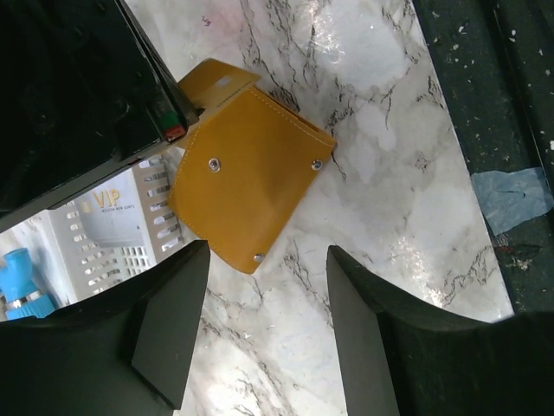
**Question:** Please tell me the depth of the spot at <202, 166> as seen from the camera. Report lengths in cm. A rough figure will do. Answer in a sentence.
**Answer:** The range from the camera to the spot at <202, 166> is 22 centimetres.

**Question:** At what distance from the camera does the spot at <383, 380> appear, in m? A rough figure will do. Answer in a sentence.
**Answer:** Looking through the camera, the spot at <383, 380> is about 0.07 metres away.

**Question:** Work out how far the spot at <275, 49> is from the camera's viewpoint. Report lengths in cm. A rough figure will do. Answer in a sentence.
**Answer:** Looking through the camera, the spot at <275, 49> is about 19 centimetres away.

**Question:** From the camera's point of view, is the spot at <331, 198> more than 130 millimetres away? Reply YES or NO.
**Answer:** YES

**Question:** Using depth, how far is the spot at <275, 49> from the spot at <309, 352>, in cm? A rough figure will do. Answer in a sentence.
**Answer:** The distance from the spot at <275, 49> to the spot at <309, 352> is 20 centimetres.

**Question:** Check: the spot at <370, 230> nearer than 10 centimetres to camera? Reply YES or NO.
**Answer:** NO

